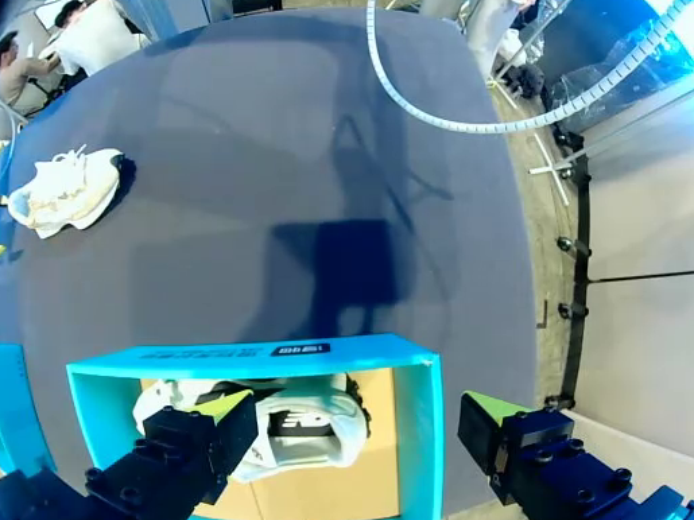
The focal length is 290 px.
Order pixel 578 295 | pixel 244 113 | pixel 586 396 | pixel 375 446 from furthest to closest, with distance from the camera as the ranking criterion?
pixel 578 295 → pixel 586 396 → pixel 244 113 → pixel 375 446

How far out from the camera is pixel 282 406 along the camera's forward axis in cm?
23.5

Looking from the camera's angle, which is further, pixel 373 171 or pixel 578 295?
pixel 578 295

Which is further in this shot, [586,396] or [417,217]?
[586,396]

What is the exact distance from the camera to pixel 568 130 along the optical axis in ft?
4.15

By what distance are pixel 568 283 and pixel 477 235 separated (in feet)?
4.39

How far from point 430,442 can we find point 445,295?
198 millimetres

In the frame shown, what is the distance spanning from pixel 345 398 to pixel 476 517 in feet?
5.17

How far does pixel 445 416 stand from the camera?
0.33 metres

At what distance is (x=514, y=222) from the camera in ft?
1.25

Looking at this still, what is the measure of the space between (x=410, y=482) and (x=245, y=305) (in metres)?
0.30

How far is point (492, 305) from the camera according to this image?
0.36 m

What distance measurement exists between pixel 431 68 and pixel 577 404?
158.4 centimetres

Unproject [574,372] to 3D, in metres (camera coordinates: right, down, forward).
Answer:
(1.211, 0.566, 1.065)

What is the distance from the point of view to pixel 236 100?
14.77 inches

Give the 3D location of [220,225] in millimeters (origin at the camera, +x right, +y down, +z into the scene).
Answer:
(-165, -47, 345)

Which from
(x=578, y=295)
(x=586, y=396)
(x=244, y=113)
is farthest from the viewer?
(x=578, y=295)

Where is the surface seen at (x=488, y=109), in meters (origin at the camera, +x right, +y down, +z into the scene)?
(0.245, -0.275, 0.412)

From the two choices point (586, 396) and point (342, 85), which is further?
point (586, 396)

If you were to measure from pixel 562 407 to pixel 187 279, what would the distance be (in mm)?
1666

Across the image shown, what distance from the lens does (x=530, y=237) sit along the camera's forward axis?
4.072ft

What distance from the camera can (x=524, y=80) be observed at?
1.29m

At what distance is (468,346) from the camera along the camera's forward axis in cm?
34.8
